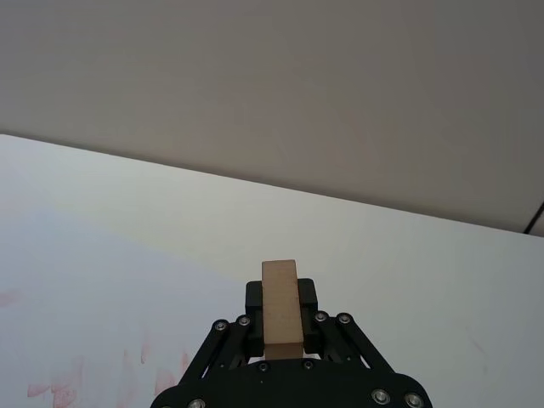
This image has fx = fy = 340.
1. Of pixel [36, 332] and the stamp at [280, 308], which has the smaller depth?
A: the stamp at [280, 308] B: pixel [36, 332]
A
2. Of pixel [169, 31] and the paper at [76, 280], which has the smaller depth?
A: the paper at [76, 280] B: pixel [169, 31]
A
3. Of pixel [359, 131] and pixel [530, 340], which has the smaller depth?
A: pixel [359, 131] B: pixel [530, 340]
B
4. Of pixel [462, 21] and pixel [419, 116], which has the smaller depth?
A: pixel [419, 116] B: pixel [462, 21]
B
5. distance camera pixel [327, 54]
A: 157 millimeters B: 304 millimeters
B
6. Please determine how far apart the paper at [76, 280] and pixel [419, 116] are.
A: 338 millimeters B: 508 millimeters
A
